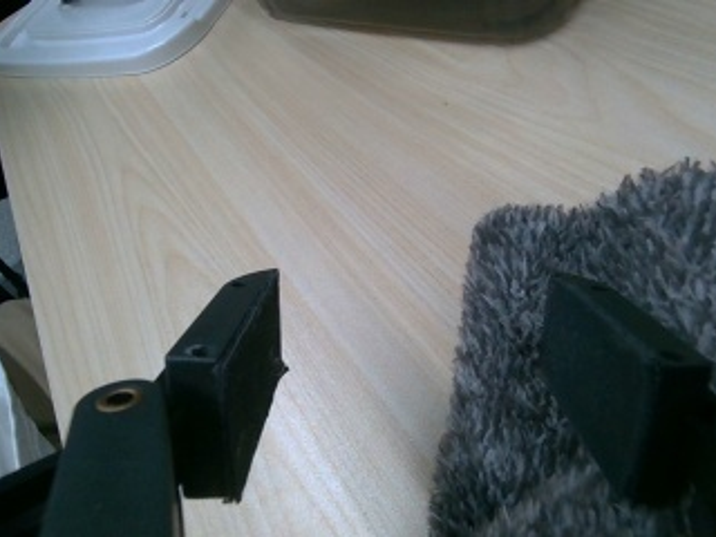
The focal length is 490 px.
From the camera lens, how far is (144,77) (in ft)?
1.051

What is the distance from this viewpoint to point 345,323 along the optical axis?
0.169 metres

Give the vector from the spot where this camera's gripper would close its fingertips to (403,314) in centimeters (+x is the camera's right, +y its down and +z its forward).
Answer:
(0.5, 0.9, 5.1)

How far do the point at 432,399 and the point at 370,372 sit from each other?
0.88 inches

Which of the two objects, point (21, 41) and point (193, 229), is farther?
point (21, 41)

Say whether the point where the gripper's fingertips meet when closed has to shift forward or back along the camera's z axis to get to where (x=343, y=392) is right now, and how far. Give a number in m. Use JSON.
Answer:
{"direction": "forward", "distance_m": 0.043}

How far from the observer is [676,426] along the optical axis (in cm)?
6.1

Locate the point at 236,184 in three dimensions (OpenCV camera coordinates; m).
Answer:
(-0.057, -0.039, 0.229)

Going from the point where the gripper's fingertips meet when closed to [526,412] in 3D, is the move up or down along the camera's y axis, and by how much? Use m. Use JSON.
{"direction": "down", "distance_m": 0.021}

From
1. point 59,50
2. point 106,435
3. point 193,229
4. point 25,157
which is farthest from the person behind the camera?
point 59,50

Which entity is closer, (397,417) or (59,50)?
(397,417)

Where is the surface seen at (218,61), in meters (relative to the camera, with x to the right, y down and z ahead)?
(-0.086, -0.127, 0.298)

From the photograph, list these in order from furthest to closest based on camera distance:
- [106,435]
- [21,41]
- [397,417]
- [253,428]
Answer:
[21,41], [397,417], [253,428], [106,435]

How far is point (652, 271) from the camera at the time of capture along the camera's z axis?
0.082m

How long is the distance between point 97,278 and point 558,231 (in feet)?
0.673

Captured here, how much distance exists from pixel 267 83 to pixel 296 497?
0.693ft

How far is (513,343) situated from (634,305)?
1.08 inches

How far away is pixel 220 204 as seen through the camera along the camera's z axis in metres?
0.225

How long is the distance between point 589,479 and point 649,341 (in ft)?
0.086

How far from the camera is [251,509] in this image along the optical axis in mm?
145

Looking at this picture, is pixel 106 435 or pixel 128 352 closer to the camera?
pixel 106 435

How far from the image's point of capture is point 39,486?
0.061 metres

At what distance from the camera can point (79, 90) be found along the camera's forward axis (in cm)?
34.1

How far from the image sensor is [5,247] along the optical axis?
1501 mm

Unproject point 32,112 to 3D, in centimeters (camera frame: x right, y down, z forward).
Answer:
(-23.2, -11.1, 34.6)

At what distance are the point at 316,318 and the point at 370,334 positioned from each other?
22 mm

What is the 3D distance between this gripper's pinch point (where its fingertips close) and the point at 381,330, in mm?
53
